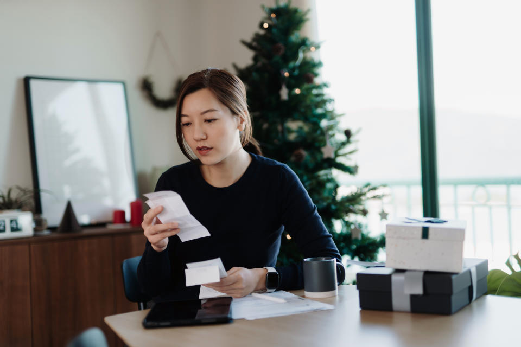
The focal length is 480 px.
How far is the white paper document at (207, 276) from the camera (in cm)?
114.7
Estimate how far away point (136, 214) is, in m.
3.094
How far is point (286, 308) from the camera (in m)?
1.185
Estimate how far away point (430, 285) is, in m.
1.125
